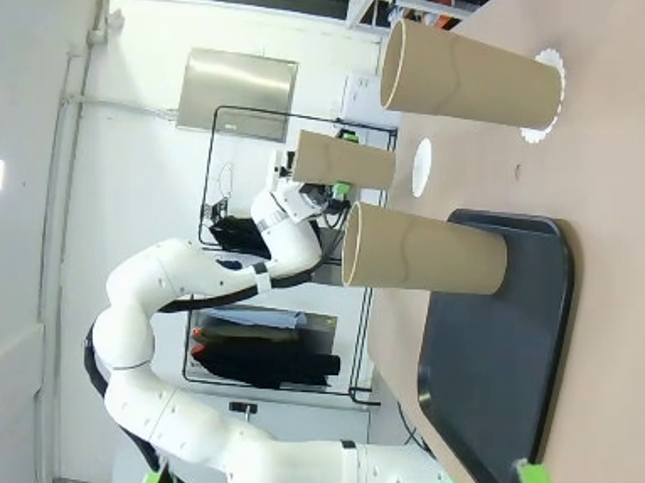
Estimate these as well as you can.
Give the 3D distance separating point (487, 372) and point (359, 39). 411.6 centimeters
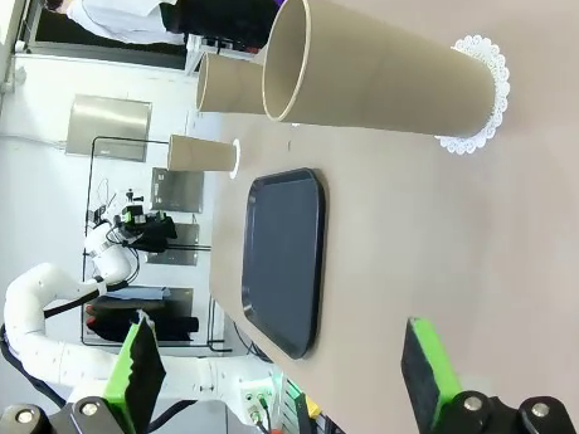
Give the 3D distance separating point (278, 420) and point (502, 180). 92.3 centimeters
